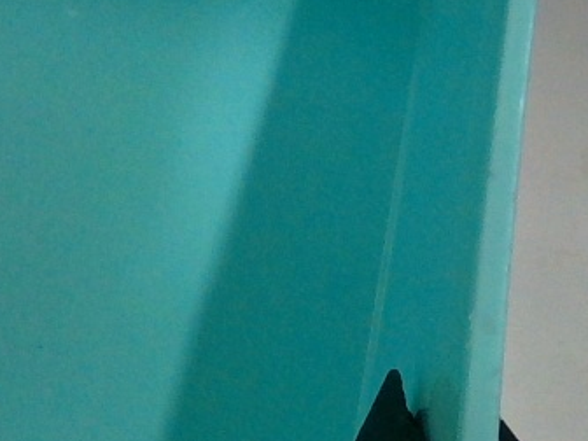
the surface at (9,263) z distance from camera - 17.8 centimetres
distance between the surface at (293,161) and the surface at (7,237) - 7.4 centimetres
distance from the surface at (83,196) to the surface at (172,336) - 4.4 centimetres
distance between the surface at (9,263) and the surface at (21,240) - 0.6 centimetres
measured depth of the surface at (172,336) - 17.2 centimetres
